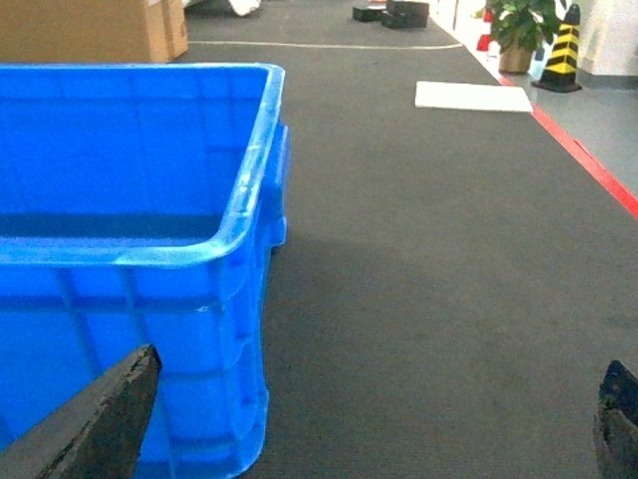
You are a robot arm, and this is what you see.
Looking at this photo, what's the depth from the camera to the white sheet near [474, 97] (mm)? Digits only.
1035

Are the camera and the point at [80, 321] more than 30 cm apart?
nope

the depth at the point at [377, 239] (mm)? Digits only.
575

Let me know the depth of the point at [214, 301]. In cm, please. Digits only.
25.0

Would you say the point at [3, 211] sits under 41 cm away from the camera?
nope

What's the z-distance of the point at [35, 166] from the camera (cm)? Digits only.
54.2

